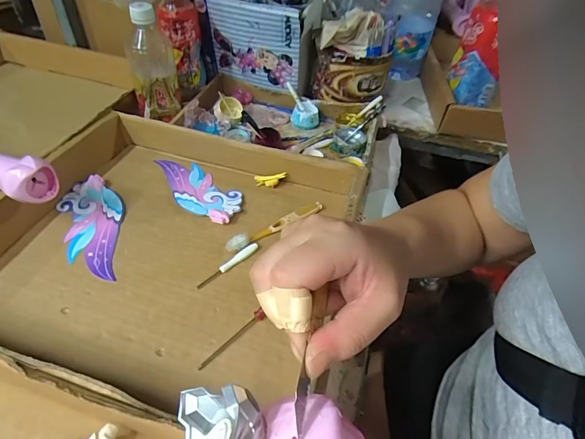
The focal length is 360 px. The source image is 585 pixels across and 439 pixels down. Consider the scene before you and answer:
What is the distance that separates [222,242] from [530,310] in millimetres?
299

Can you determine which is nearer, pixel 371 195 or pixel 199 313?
pixel 199 313

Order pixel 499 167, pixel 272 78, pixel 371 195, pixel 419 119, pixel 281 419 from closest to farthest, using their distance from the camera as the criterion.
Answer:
pixel 281 419 < pixel 499 167 < pixel 371 195 < pixel 272 78 < pixel 419 119

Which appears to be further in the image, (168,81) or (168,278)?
(168,81)

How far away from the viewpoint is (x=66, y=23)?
0.611 metres

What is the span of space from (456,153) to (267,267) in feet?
1.894

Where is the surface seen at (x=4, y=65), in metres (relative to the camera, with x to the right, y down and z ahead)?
(-0.542, -0.290, 0.656)

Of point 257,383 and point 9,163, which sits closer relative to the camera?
point 257,383

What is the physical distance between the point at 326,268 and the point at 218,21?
20.47 inches

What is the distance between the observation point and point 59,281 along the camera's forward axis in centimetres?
37.1

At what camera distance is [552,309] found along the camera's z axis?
0.788 ft

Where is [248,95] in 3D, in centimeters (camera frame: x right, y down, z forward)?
(-7.9, -22.1, 64.1)

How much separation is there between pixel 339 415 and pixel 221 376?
0.180m

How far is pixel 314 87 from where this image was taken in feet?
2.085

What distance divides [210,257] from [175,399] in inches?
5.93

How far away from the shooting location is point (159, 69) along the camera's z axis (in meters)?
0.561

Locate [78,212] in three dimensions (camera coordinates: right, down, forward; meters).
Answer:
(-0.267, -0.009, 0.439)

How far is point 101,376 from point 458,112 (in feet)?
2.046

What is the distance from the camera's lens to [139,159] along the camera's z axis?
528 mm

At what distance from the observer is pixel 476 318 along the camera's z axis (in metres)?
0.787

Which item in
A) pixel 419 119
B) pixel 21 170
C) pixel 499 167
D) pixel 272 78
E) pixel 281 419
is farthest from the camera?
pixel 419 119

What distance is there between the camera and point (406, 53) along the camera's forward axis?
2.456 feet

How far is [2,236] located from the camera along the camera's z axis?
38.3 centimetres
